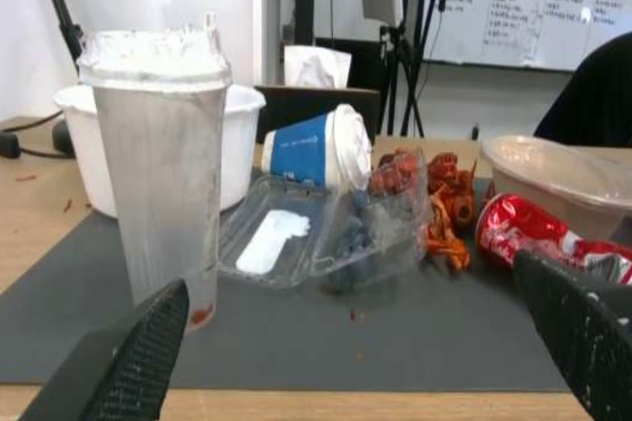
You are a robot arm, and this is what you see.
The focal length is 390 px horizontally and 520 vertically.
At what distance from the camera does the white bowl at (567, 196) appear? Reply in plain English. Answer: It's 336 millimetres away.
What would a ruler say the cup at (325, 149) is, lengthwise? Reply in plain English. Answer: Best guess, 138 millimetres.
please estimate depth for the cup at (325, 149)
Reply in plain English. Answer: 489 millimetres or so.
